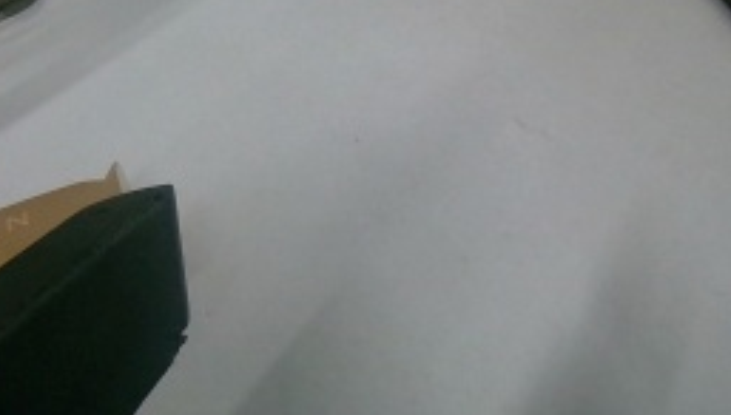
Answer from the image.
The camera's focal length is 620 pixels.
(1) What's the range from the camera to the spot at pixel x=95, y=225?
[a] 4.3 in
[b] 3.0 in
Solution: [b] 3.0 in
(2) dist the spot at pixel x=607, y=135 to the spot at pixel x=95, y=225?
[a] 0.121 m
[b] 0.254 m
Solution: [a] 0.121 m
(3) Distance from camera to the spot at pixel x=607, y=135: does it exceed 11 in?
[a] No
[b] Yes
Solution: [a] No
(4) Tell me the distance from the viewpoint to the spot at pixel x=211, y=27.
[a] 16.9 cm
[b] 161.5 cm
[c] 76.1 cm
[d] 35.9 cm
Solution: [a] 16.9 cm
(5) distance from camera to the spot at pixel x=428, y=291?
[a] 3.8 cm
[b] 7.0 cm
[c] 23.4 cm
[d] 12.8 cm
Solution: [d] 12.8 cm
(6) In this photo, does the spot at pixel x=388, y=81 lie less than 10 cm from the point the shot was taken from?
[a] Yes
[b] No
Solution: [b] No
